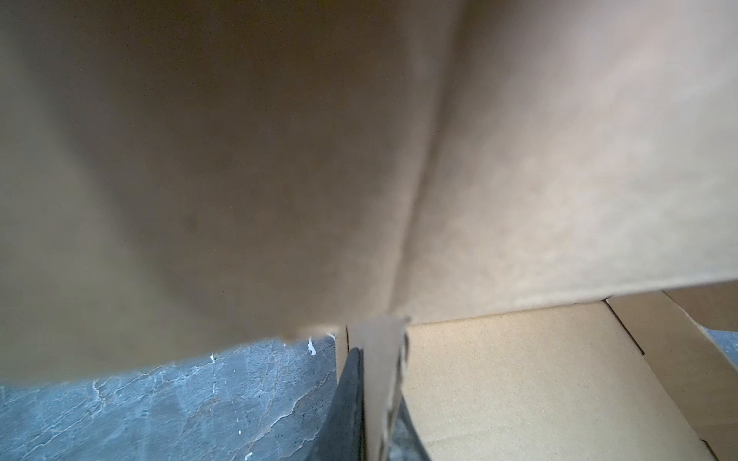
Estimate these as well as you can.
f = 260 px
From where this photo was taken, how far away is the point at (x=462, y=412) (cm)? 15.7cm.
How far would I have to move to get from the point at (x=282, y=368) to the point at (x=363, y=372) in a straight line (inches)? It comes to 6.1in.
